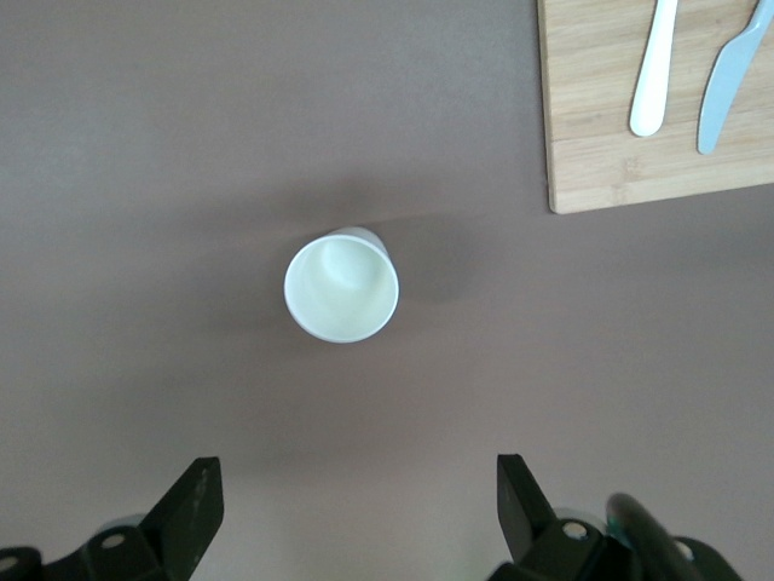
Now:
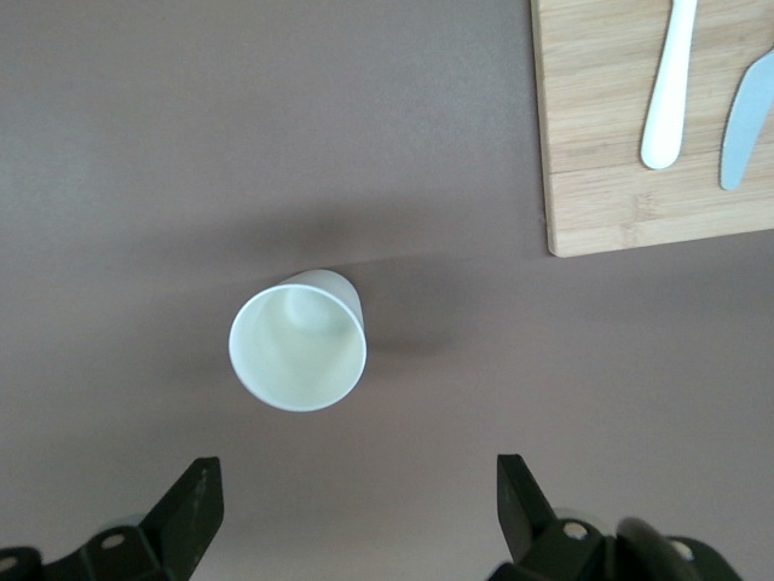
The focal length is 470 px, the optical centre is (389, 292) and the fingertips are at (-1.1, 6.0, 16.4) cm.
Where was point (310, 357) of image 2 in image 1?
[345, 301]
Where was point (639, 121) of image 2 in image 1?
[628, 95]
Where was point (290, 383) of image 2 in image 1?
[331, 321]
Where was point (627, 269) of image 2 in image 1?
[617, 224]
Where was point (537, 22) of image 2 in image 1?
[542, 8]
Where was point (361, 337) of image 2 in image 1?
[394, 280]
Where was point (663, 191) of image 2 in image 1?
[648, 156]
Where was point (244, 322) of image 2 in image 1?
[296, 268]
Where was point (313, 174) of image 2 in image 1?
[346, 143]
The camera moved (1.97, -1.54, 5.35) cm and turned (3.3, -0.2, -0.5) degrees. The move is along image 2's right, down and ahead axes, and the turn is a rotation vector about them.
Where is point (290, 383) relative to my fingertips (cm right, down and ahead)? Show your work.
Same point in image 1: (331, 321)
Lens distortion: small
Without the rotation = (331, 321) rotated by (-3.3, 0.2, 0.5) degrees = (332, 348)
Shift in x = 332 - 290 = 42 px
Pixels from centre = 332 - 389 = -57 px
Depth = (focal length * move right - pixels from centre * move ahead) / shift = (470 * 1.97 - (-57) * 5.35) / 42 = (925.9 - (-304.95)) / 42 = 1230.85 / 42 = 29.3 cm
Right of the camera = (x - centre x) * depth / focal length = (290 - 389) * 29.3 / 470 = -6.2 cm
Down from the camera = (y - centre y) * depth / focal length = (383 - 292) * 29.3 / 470 = 5.7 cm
From the fingertips = (right, down, depth) - fingertips = (-6.2, 5.7, 29.3) - (-1.1, 6.0, 16.4) = (-5.1, -0.3, 12.9) cm
Would the fingertips close on that exact spot? no
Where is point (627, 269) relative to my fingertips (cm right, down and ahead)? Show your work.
Same point in image 1: (617, 224)
Lens distortion: small
Without the rotation = (617, 224) rotated by (-3.3, 0.2, 0.5) degrees = (618, 253)
Shift in y = 253 - 269 = -16 px
Pixels from centre = 253 - 292 = -39 px
Depth = (focal length * move down - pixels from centre * move ahead) / shift = (470 * (-1.54) - (-39) * 5.35) / (-16) = (-723.8 - (-208.65)) / (-16) = -515.15 / (-16) = 32.2 cm
Right of the camera = (x - centre x) * depth / focal length = (627 - 389) * 32.2 / 470 = 16.3 cm
Down from the camera = (y - centre y) * depth / focal length = (269 - 292) * 32.2 / 470 = -1.6 cm
From the fingertips = (right, down, depth) - fingertips = (16.3, -1.6, 32.2) - (-1.1, 6.0, 16.4) = (17.4, -7.6, 15.8) cm
Would the fingertips close on that exact spot? no
